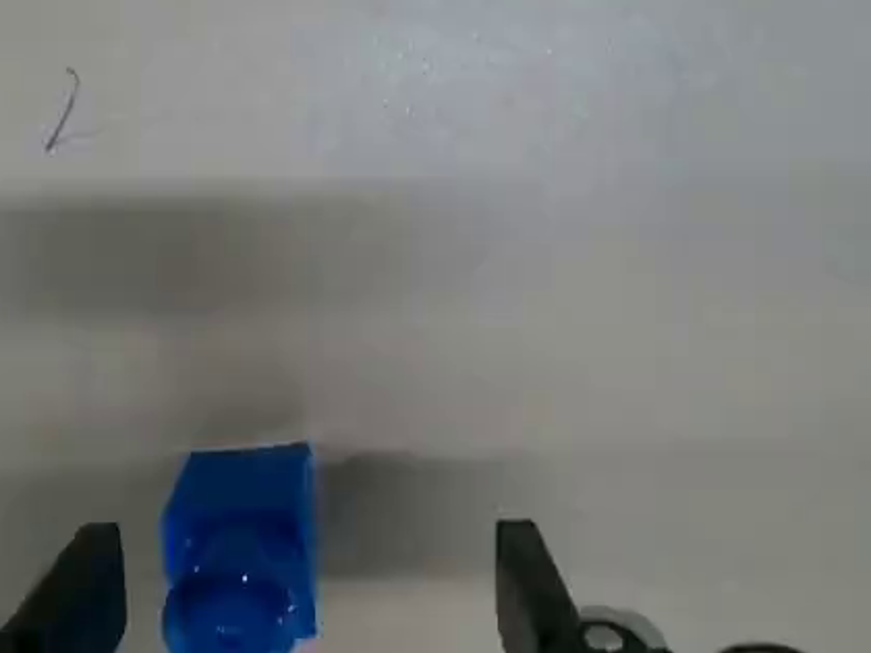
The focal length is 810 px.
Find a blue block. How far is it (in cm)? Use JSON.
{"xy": [237, 558], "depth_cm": 15.0}
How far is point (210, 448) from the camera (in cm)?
20.1
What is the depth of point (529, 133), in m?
0.194
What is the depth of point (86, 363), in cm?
19.7
